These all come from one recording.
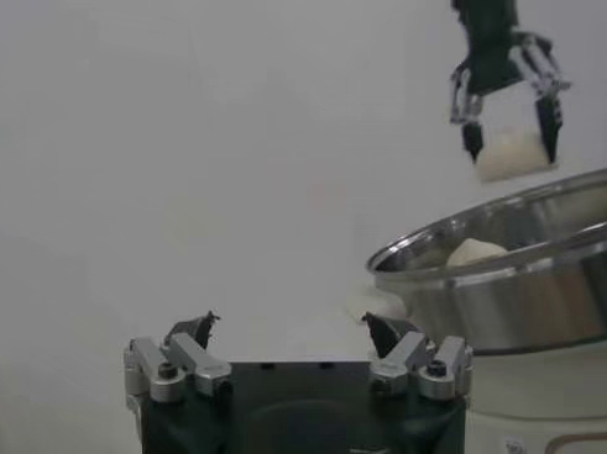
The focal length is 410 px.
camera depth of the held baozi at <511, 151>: 40 cm
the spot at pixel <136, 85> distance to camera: 64 cm
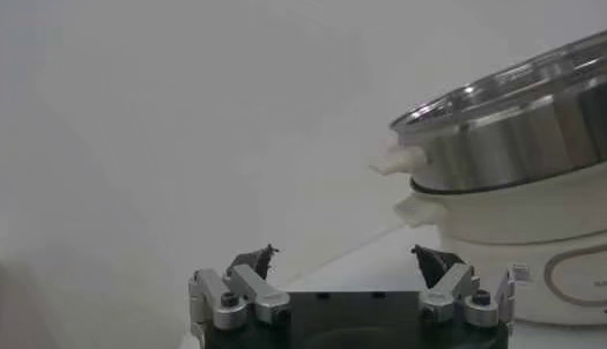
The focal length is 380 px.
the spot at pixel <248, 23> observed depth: 66 cm
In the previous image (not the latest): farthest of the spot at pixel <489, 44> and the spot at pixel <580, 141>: the spot at pixel <580, 141>
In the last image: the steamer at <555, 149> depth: 28 cm
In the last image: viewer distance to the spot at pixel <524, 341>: 34 cm
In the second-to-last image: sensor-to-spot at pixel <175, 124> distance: 66 cm
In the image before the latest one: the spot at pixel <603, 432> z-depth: 30 cm
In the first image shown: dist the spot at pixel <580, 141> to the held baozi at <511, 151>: 53 cm
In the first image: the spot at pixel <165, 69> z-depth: 65 cm
